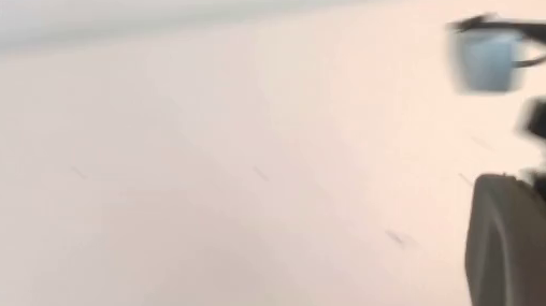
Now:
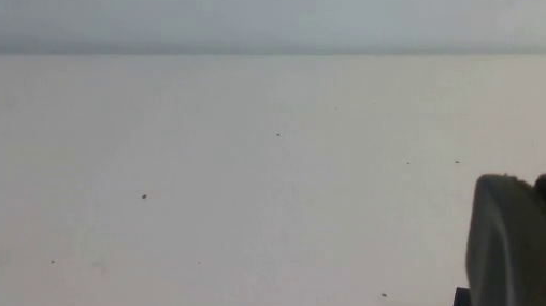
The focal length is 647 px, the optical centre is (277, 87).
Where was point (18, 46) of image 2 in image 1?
out of view
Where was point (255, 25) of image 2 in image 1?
[30, 14]
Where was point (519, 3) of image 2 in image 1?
out of view
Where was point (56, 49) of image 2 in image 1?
out of view
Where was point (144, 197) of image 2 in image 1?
out of view
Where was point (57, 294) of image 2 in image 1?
out of view
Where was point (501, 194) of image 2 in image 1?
on the gripper
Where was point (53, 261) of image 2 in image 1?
out of view
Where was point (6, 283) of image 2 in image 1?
out of view
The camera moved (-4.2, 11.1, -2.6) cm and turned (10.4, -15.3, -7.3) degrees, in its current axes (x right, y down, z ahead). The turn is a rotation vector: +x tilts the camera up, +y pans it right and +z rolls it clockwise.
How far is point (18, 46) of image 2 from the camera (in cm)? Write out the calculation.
Same point in image 1: out of view, so can't triangulate
Estimated depth ≈ 81.0 cm
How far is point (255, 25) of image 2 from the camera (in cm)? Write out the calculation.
Same point in image 1: (30, 14)
Lens distortion: small
With the camera's turn undone = (30, 14) rotated by (-10.4, 15.3, 7.3) degrees = (218, 115)
Disparity in y = 115 − 25 = 90 px
Pixels from centre = 115 − 87 = 28 px
Depth = (focal length × move down − pixels from centre × move ahead) ÷ disparity = (647 × 11.1 − 28 × (-2.6)) ÷ 90 = (7181.7 − (-72.8)) ÷ 90 = 7254.5 ÷ 90 = 80.6 cm
